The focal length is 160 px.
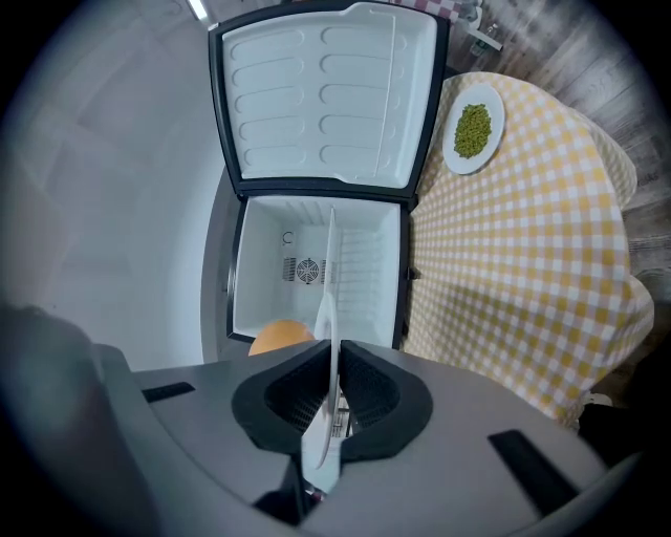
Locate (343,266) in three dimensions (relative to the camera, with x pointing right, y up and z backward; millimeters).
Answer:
(24, -5, -592)

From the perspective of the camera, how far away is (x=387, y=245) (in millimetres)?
456

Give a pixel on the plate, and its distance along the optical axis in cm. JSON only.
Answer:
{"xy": [334, 362], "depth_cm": 9.7}

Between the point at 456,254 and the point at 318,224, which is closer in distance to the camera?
the point at 456,254

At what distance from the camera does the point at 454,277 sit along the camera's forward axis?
9.22 inches

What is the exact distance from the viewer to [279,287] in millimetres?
592

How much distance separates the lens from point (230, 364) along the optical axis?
6.2cm

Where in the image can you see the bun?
(281, 337)

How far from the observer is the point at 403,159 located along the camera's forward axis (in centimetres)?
28.1

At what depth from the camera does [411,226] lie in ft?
1.357

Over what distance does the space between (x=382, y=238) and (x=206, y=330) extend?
67.47 inches

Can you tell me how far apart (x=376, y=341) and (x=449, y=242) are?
294mm

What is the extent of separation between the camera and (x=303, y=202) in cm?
41.5

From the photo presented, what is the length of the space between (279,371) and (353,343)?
0.167ft

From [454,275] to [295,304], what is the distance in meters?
0.523

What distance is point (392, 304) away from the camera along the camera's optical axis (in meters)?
0.385

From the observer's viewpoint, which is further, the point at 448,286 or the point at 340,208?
the point at 340,208

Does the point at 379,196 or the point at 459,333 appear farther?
the point at 379,196

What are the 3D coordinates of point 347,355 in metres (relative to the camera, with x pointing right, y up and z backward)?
(0.007, -0.057, -0.093)
